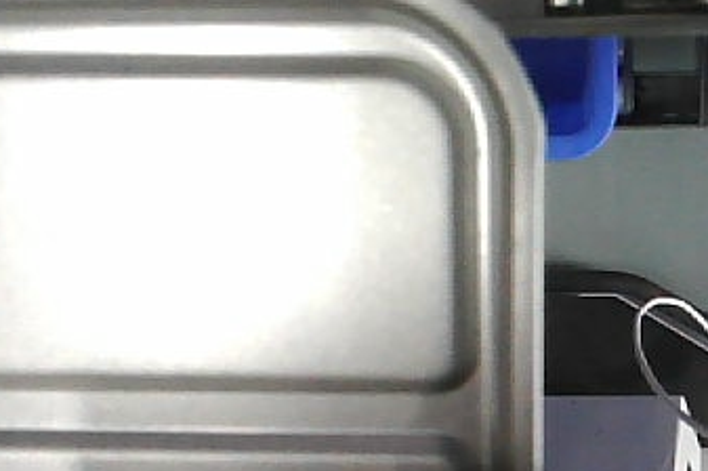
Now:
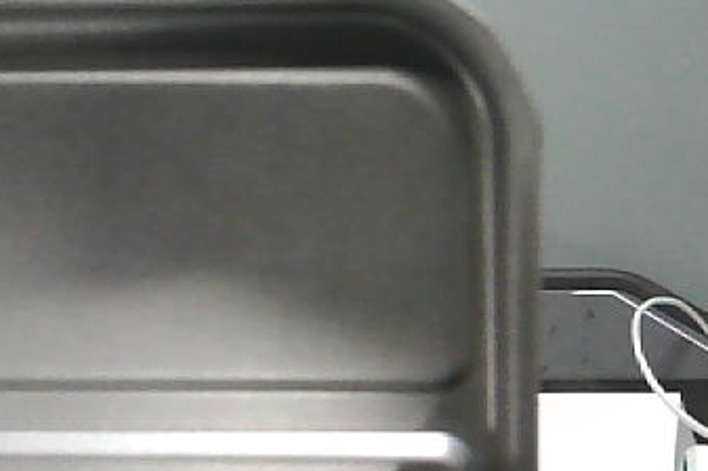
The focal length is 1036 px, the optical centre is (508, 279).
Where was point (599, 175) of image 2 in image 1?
[601, 176]
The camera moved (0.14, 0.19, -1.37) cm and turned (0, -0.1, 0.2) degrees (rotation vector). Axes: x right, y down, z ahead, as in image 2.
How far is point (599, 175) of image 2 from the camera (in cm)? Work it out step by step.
Match in image 1: (601, 176)
Lens distortion: small
Corrected for the turn = (601, 176) rotated by (0, 0.1, -0.2) degrees = (602, 176)
Disparity in x = 602 - 599 = 3 px, too small to triangulate
Depth: about 95.0 cm
